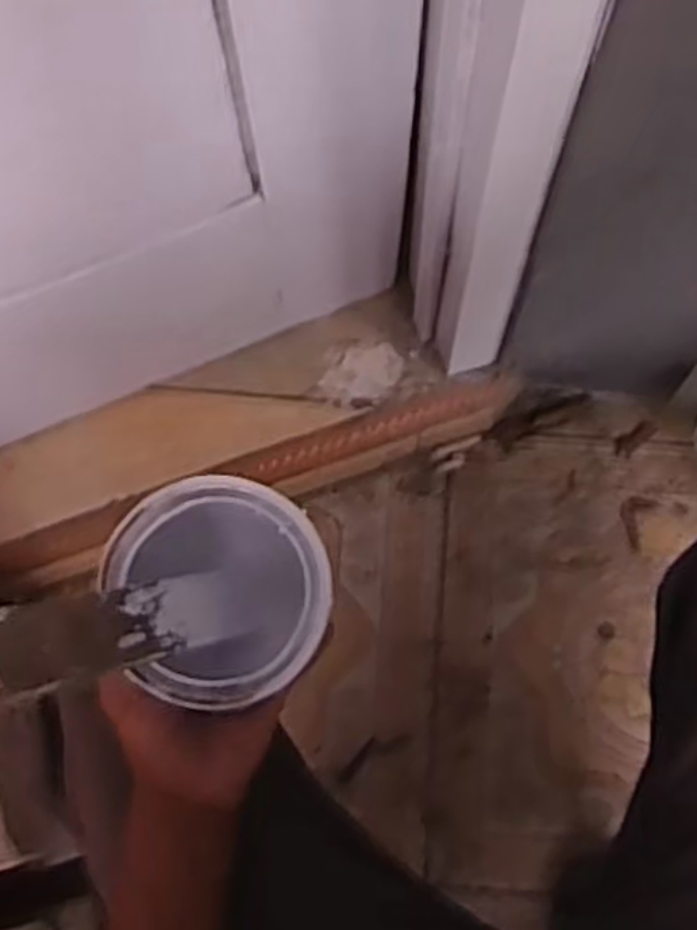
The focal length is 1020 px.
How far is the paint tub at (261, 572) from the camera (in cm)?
50.6
